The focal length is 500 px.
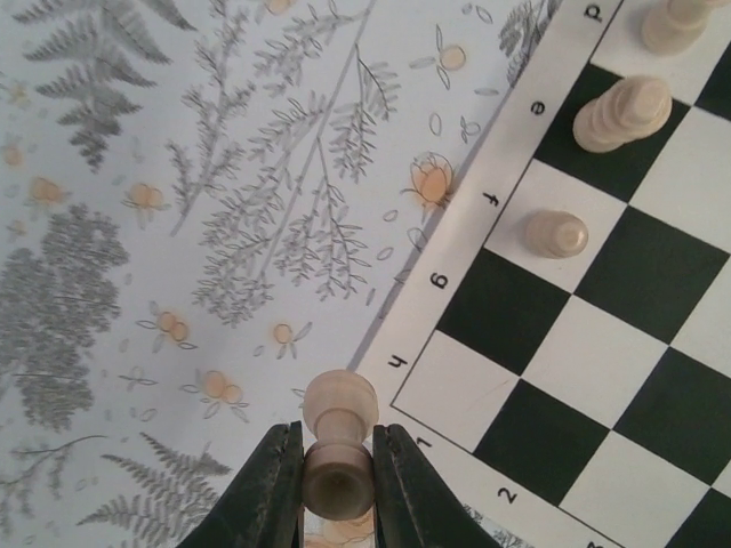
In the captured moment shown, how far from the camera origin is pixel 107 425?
23.9cm

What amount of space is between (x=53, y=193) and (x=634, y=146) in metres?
0.257

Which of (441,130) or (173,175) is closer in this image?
(441,130)

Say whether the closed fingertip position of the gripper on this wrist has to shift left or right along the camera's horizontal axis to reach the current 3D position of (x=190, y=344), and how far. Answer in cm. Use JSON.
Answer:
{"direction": "left", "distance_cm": 7.7}

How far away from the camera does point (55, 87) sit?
22.9 centimetres

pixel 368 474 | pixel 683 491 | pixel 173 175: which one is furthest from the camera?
pixel 173 175

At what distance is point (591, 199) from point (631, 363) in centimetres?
6.2

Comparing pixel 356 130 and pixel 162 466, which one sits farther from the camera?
pixel 162 466

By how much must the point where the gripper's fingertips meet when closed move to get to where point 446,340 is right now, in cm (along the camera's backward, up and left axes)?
(-10.5, 0.8, -3.7)

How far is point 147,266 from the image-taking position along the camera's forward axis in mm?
227

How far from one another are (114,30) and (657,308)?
0.845 ft

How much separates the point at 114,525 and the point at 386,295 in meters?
0.186

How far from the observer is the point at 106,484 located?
0.793 ft

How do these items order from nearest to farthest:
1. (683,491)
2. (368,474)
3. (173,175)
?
1. (368,474)
2. (683,491)
3. (173,175)

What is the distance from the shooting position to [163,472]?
0.767 feet

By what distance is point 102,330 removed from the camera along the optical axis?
0.771 ft

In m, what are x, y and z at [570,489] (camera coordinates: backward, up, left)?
(-0.196, -0.083, -0.078)

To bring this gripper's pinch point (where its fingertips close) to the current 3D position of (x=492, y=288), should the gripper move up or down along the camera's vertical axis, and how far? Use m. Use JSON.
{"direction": "up", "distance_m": 0.029}

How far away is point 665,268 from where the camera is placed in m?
0.183

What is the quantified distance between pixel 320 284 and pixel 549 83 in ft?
0.383

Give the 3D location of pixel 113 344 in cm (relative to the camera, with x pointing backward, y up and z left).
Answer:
(-23.4, -3.5, 12.4)

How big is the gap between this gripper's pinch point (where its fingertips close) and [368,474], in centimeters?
1.1

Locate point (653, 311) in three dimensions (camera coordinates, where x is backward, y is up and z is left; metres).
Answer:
(-0.185, -0.013, -0.103)

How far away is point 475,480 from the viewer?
0.203 metres

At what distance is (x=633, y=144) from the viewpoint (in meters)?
0.182

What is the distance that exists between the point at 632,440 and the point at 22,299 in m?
0.287

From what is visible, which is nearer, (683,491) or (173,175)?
(683,491)
